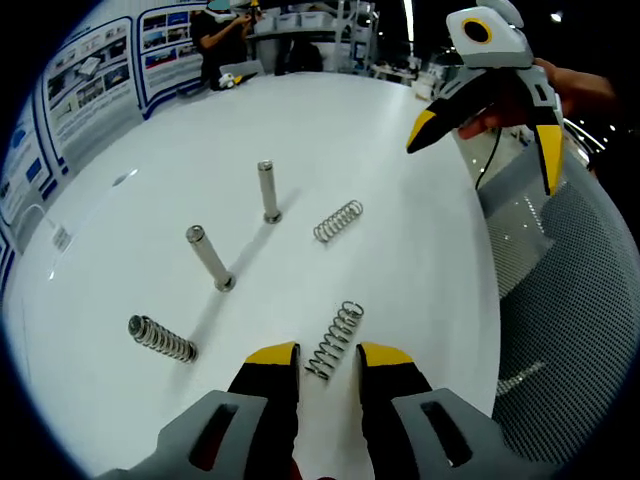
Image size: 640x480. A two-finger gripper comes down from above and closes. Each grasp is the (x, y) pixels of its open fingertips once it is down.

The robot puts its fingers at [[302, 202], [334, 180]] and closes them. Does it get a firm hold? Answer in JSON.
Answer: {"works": false, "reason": "misses"}

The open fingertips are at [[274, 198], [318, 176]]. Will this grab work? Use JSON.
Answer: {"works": false, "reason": "finger_hits_object"}

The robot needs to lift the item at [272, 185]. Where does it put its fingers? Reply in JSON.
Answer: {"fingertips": [[243, 209], [292, 183]]}

